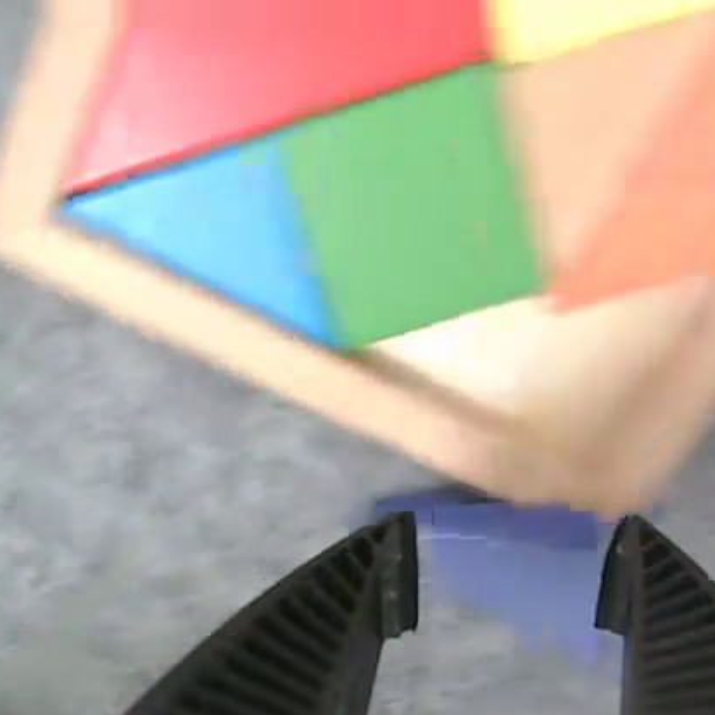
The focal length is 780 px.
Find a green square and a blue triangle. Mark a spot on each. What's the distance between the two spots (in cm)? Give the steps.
Green square: pixel (403, 180), depth ~ 13.0 cm
Blue triangle: pixel (215, 216), depth ~ 13.3 cm
Offset across the image ~ 3.2 cm
Depth offset = 13.3 - 13.0 = 0.3 cm
Distance = sqrt(offset across the image**2 + depth offset**2) = sqrt(3.2**2 + 0.3**2) = 3.2 cm
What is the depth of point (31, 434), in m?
0.152
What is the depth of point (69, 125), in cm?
12.5
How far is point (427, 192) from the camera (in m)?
0.131
